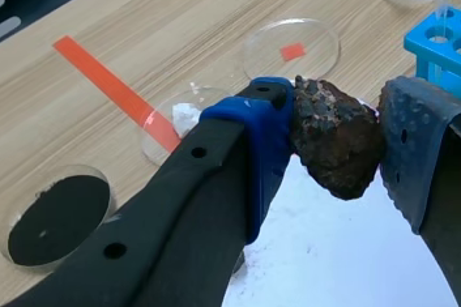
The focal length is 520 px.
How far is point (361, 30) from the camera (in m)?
0.490
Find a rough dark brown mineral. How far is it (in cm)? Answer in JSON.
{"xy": [334, 139], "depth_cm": 14.0}
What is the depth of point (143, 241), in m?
0.078
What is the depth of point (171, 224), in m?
0.082
